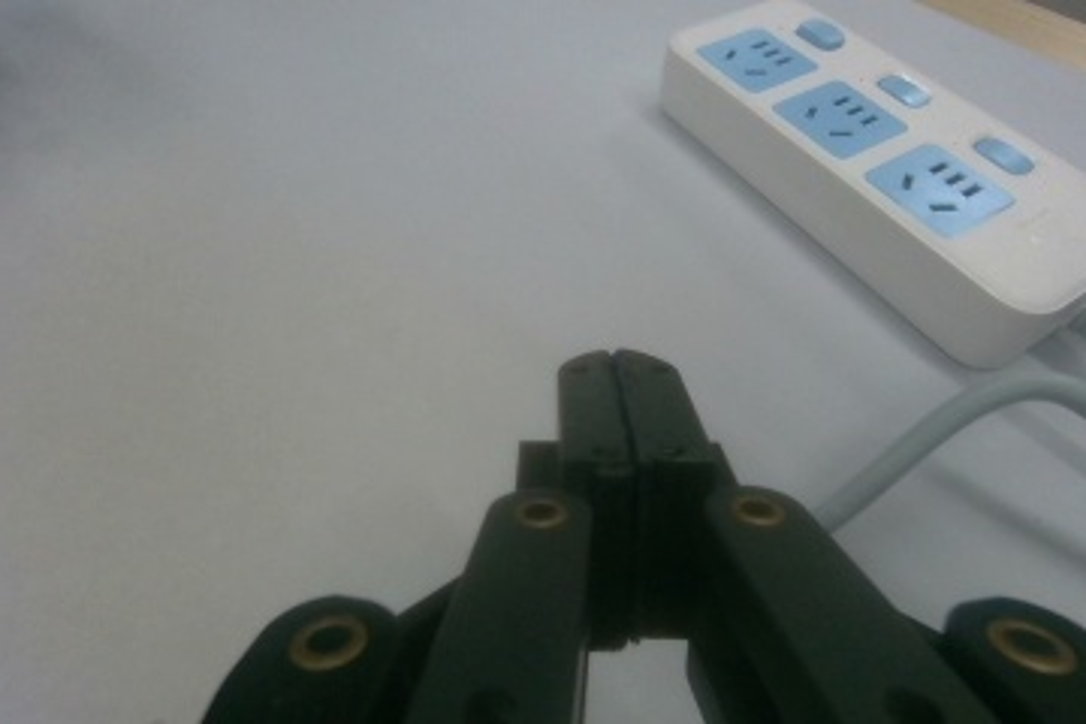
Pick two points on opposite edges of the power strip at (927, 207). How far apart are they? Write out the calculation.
Real span ~ 16.1 cm
Edge pixels: (669, 44), (1082, 305)
Span in pixels = sqrt((1082 - 669)**2 + (305 - 44)**2) = 489 px
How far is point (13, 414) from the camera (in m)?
0.187
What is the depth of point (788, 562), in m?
0.064
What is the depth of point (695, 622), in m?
0.079
